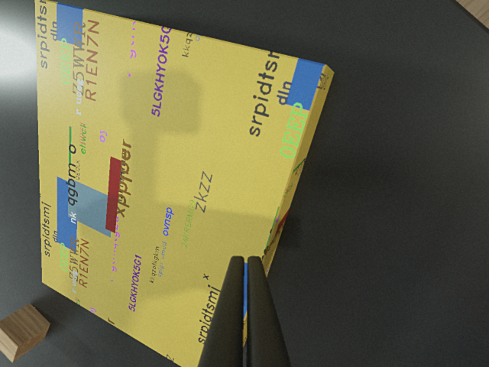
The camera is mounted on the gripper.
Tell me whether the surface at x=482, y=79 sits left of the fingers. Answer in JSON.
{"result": false}

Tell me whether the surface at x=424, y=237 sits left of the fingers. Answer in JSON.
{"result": false}

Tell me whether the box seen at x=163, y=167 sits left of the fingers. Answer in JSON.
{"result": true}

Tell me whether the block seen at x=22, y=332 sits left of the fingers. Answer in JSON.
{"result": true}

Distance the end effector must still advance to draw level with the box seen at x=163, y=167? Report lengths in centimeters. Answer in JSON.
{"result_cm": 5.8}

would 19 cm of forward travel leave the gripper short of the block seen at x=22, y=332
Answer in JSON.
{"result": false}

